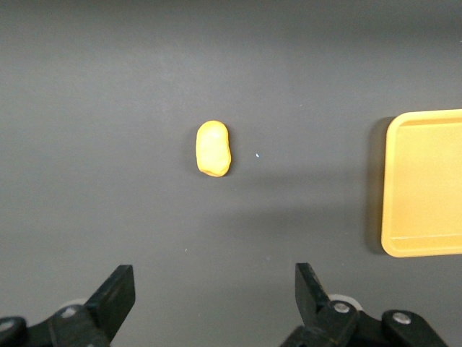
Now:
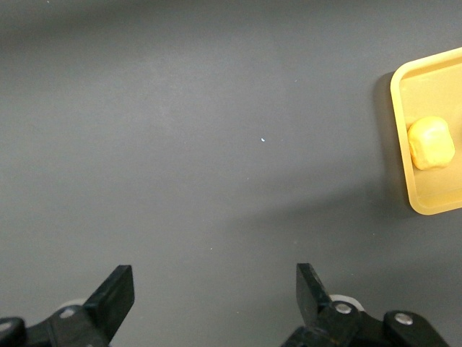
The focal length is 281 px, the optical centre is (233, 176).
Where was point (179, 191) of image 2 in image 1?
[165, 189]
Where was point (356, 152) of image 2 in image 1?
[343, 185]
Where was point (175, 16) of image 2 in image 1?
[196, 15]
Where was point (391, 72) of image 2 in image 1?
[391, 117]
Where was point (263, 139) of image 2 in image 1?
[257, 155]
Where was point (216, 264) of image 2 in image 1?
[188, 265]
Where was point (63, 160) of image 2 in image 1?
[51, 134]
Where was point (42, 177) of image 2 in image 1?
[26, 147]
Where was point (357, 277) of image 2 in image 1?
hidden
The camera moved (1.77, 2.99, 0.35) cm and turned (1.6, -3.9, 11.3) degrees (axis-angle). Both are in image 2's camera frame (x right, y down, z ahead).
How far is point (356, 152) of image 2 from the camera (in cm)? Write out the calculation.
Match in image 1: (343, 185)
Lens distortion: small
With the camera's turn undone = (343, 185) rotated by (-1.6, 3.9, -11.3) degrees = (366, 169)
Disparity in y = 169 - 152 = 17 px
Pixels from centre = 169 - 176 = -7 px
Depth = (focal length * move down - pixels from centre * move ahead) / disparity = (281 * 2.99 - (-7) * 0.35) / 17 = (840.19 - (-2.45)) / 17 = 842.64 / 17 = 49.6 cm
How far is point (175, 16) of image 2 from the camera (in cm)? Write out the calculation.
Match in image 1: (196, 15)
Lens distortion: small
With the camera's turn undone = (196, 15) rotated by (-1.6, 3.9, -11.3) degrees = (186, 35)
Disparity in y = 35 - 16 = 19 px
Pixels from centre = 35 - 176 = -141 px
Depth = (focal length * move down - pixels from centre * move ahead) / disparity = (281 * 2.99 - (-141) * 0.35) / 19 = (840.19 - (-49.35)) / 19 = 889.54 / 19 = 46.8 cm
